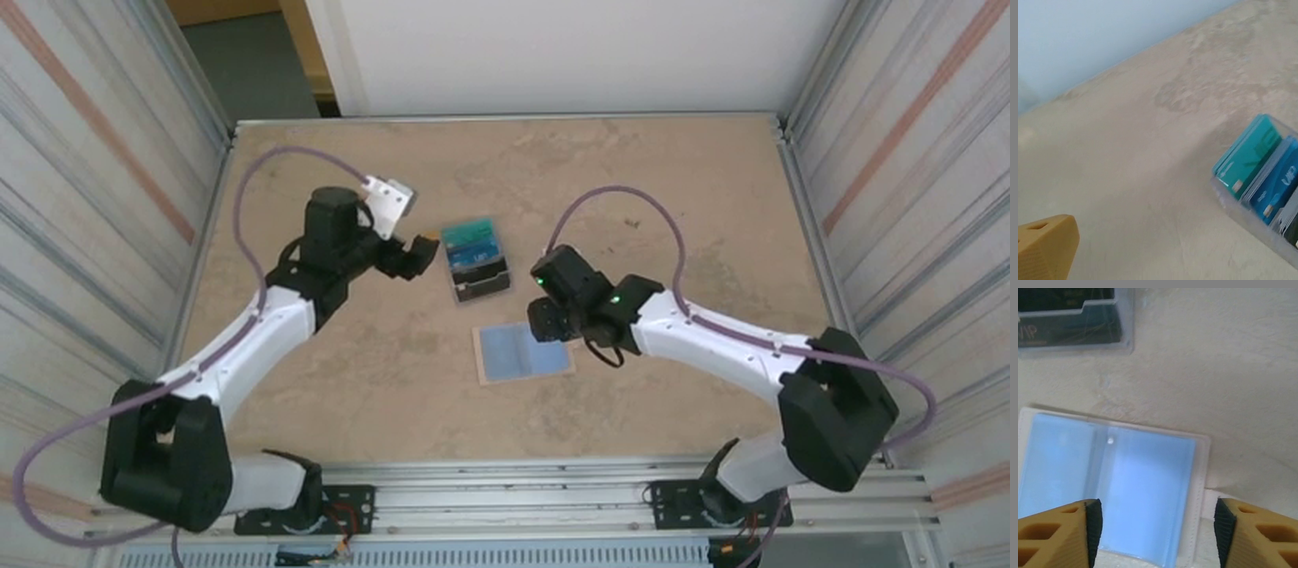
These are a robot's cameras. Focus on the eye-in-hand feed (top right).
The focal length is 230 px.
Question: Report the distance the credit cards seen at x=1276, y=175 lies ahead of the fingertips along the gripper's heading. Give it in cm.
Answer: roughly 12 cm

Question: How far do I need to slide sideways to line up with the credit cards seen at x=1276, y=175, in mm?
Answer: right by 87 mm

